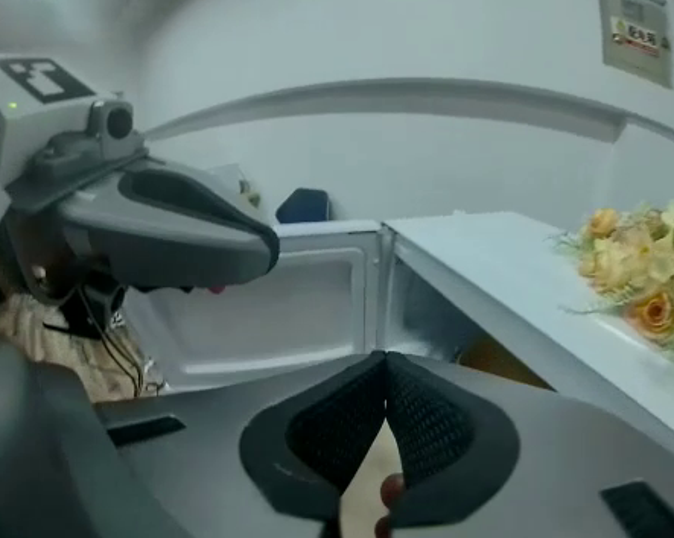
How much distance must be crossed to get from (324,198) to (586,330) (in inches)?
56.48

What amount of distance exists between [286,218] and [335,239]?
4.162 ft

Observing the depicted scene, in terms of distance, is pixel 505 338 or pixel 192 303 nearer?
pixel 505 338

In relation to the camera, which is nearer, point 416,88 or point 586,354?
point 586,354

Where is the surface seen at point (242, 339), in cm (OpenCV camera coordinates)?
(-13.1, 9.8, 31.5)

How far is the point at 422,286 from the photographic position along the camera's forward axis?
1.123ft

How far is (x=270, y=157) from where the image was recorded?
1.581 meters

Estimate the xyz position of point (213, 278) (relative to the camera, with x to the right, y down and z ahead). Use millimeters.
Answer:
(-50, 5, 91)

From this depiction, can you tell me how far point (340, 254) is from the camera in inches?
10.46

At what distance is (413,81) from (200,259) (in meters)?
1.243

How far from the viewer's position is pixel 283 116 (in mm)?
1373

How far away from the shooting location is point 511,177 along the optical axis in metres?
0.898

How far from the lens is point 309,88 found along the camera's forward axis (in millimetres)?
1118

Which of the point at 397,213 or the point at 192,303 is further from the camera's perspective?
the point at 397,213

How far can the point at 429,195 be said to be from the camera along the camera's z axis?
1.167 metres

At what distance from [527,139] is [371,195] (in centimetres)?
93.2

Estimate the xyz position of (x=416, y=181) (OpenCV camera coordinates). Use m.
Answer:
(0.435, -0.490, 1.168)

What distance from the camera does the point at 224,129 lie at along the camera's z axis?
5.506 ft

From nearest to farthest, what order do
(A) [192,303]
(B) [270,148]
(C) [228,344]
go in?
(A) [192,303]
(C) [228,344]
(B) [270,148]

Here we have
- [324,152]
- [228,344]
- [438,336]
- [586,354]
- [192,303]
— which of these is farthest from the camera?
[324,152]

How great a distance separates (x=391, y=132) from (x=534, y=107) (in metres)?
0.778

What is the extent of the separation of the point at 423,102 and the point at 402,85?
14.8cm

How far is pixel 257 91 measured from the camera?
123.5 cm
